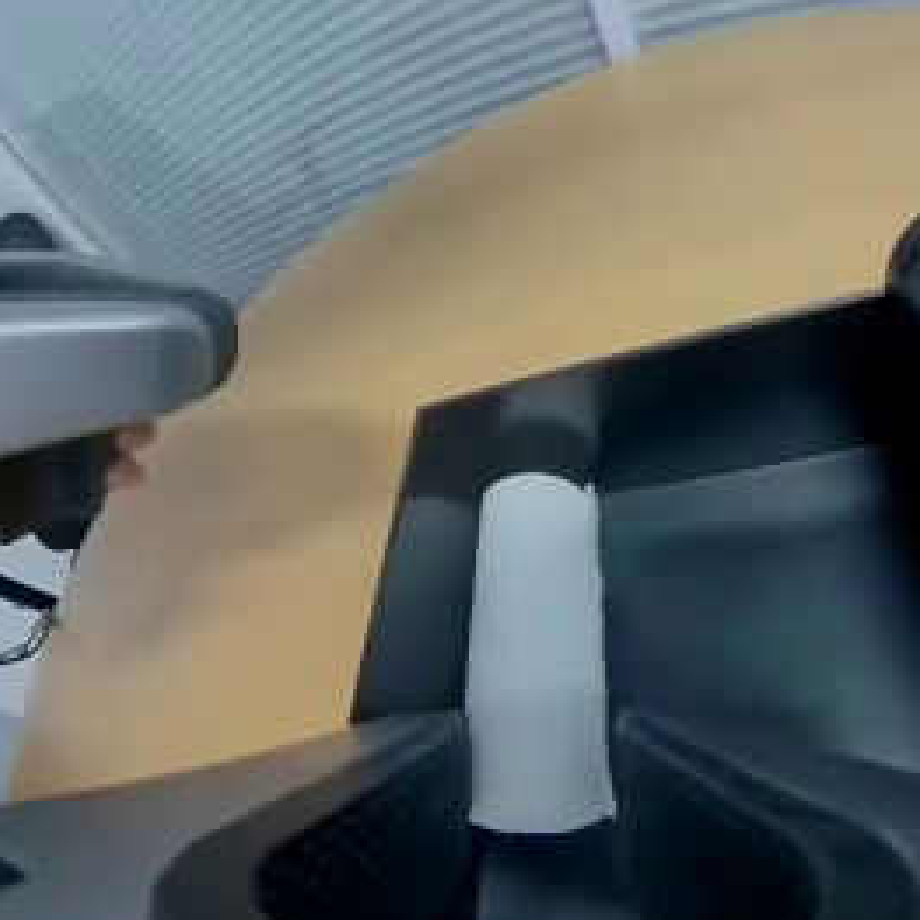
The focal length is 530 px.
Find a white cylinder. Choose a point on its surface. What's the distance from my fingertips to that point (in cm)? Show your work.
Where the fingertips would meet: pixel (501, 710), depth ~ 10.7 cm
White cylinder: pixel (540, 617), depth ~ 11.3 cm
Forward = object depth - fingertip depth = 11.3 - 10.7 = 0.6 cm
Right of the fingertips ~ 0.8 cm
Down from the fingertips ~ -1.9 cm
Straight-line distance = sqrt(forward**2 + right**2 + down**2) = sqrt(0.6**2 + 0.8**2 + (-1.9)**2) = 2.1 cm
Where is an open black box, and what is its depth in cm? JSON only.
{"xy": [883, 589], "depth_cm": 11.2}
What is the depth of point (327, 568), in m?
0.197
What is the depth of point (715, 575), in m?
0.133
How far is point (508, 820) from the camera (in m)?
0.097
